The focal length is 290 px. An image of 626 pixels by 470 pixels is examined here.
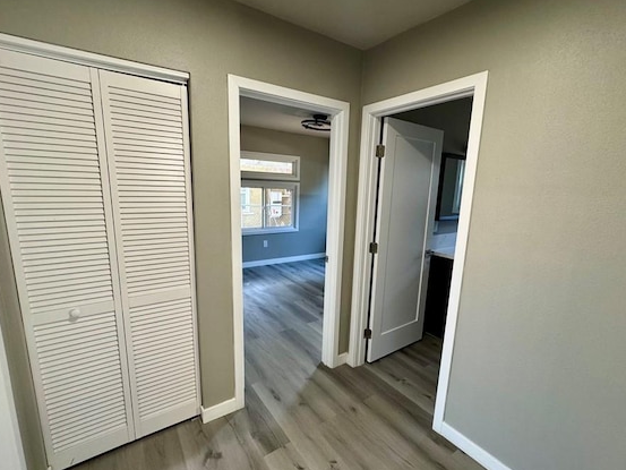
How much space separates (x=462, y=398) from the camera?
1.67 meters

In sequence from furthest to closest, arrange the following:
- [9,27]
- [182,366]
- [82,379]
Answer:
[182,366]
[82,379]
[9,27]

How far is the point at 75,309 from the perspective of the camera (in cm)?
140

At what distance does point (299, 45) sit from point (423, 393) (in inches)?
98.1

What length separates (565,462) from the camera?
128 cm

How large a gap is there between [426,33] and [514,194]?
3.41 feet

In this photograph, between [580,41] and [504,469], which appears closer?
[580,41]

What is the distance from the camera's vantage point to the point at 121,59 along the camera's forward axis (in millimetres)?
1354

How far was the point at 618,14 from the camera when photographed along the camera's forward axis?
3.48 feet

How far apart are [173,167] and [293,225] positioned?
437 centimetres

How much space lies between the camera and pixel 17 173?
1.23m

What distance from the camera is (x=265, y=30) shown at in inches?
65.8

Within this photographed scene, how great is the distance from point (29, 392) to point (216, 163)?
136cm

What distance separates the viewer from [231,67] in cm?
160

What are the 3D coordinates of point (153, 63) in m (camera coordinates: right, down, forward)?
(-0.75, -0.80, 1.42)

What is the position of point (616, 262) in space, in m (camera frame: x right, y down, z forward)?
(1.16, 0.10, 1.10)

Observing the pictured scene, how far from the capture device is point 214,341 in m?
1.79

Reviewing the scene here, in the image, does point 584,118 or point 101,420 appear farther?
point 101,420

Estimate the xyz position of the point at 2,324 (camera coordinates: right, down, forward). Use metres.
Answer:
(-1.25, 0.36, 1.21)

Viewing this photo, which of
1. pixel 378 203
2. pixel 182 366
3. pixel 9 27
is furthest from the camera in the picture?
pixel 378 203

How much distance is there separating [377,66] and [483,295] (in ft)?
5.20

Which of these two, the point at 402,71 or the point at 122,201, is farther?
the point at 402,71

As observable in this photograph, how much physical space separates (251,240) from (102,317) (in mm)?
3931
